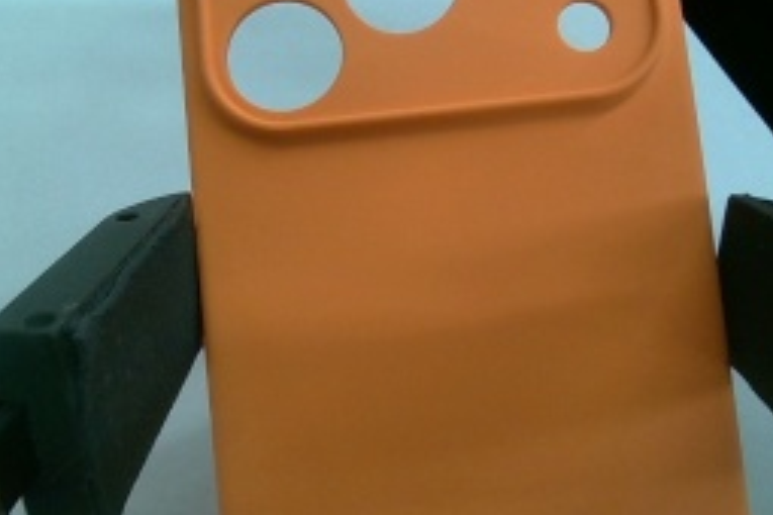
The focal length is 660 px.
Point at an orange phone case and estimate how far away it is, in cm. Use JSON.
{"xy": [474, 416], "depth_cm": 8.5}
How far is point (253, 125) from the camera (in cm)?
8.6
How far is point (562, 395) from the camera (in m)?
0.085
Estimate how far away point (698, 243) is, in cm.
8.7
